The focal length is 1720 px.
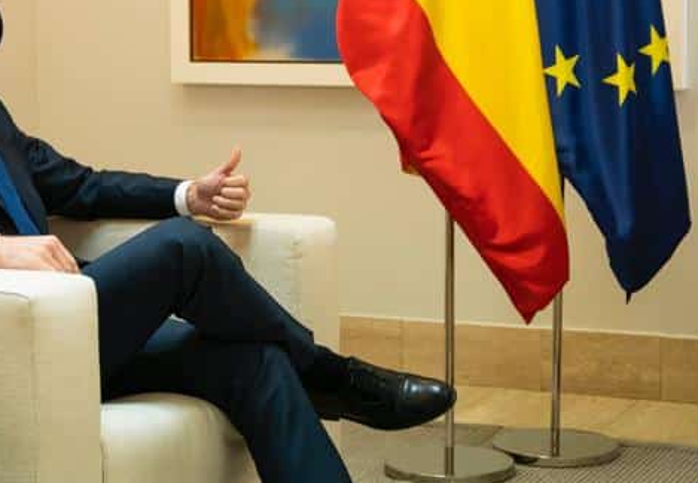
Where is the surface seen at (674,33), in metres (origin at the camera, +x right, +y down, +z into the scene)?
(0.85, -0.54, 4.45)

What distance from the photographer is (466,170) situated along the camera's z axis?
143 inches

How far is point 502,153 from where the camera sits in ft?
12.0

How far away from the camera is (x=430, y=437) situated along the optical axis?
14.1 ft

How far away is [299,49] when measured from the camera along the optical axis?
16.1ft

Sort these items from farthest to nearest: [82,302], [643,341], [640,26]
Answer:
[643,341] > [640,26] > [82,302]

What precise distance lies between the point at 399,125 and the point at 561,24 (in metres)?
0.50

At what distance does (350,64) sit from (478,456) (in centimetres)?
100

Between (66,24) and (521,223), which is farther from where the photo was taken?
(66,24)

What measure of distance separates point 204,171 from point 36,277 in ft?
9.13

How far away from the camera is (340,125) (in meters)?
4.95

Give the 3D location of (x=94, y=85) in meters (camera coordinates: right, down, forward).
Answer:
(-0.77, -0.48, 5.30)

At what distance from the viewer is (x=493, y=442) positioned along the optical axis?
13.7 feet

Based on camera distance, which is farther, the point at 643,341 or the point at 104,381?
the point at 643,341

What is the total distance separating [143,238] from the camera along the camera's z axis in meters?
2.79

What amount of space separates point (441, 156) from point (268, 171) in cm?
151

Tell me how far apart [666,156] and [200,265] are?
5.01 feet

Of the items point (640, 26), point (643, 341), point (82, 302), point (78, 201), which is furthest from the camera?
point (643, 341)

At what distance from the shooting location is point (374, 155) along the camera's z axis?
4.93 metres

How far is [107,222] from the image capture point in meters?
3.30

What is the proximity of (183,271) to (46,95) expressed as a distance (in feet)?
8.91

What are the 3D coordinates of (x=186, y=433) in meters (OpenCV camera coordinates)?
(-0.25, 0.30, 2.72)

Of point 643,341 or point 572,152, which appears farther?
point 643,341
